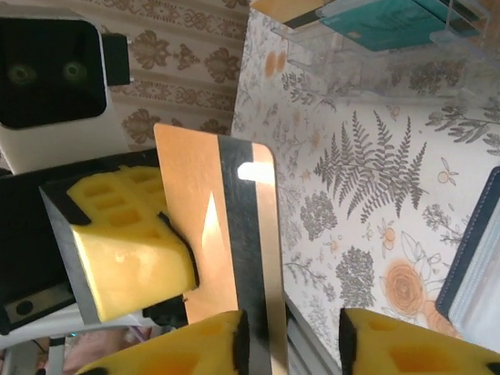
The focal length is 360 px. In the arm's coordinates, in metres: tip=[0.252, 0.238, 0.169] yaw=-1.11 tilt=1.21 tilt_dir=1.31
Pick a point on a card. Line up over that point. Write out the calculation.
Card: pixel (210, 218)
Going straight down, the gripper lands at: (295, 325)
Gap right in the image: about -0.005 m
Gap up in the image: about 0.027 m
Image right, in the arm's axes = (cos(yaw), sin(yaw)) = (cos(-1.11), sin(-1.11)) = (0.445, -0.896)
Image up, in the arm's axes = (-sin(yaw), cos(yaw)) = (0.896, 0.445)
Move = gap right * image right + gap up * image up = -0.005 * (0.445, -0.896) + 0.027 * (0.896, 0.445) = (0.022, 0.016) m
Target = tip + move = (0.252, 0.238) + (0.022, 0.016) = (0.274, 0.254) m
Distance to move = sqrt(0.022^2 + 0.016^2) = 0.027 m
Lined up before moving (within 0.02 m)? 0.027 >= 0.02, so no
